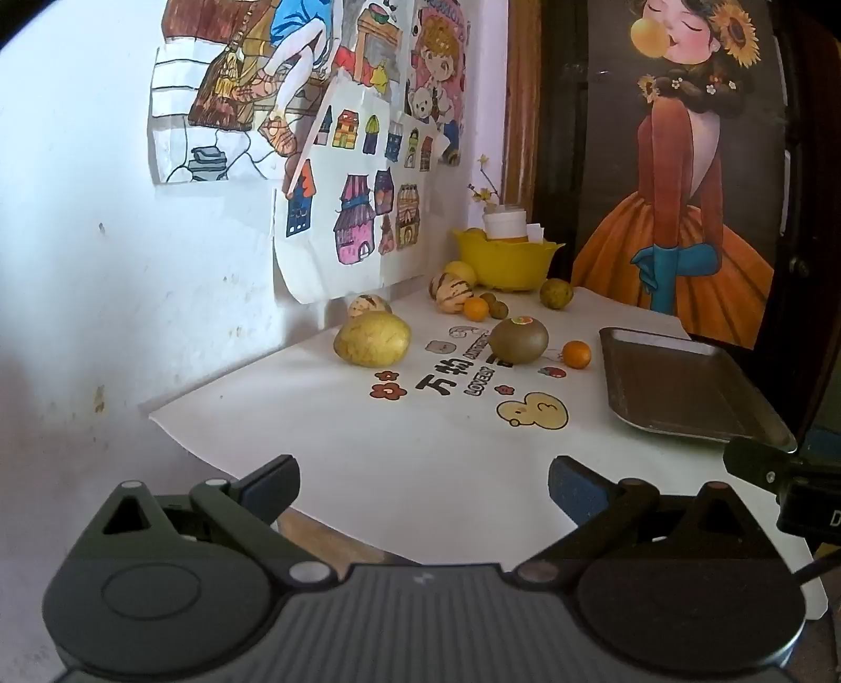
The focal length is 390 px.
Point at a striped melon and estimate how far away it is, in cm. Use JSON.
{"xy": [451, 297], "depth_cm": 54.2}
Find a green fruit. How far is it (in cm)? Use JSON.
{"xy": [556, 292], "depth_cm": 61.6}
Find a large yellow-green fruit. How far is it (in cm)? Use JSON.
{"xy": [375, 338], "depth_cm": 34.8}
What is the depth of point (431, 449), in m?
0.262
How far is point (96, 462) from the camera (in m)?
0.210
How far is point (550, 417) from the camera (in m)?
0.311
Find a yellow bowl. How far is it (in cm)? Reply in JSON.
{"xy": [509, 266], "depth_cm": 66.7}
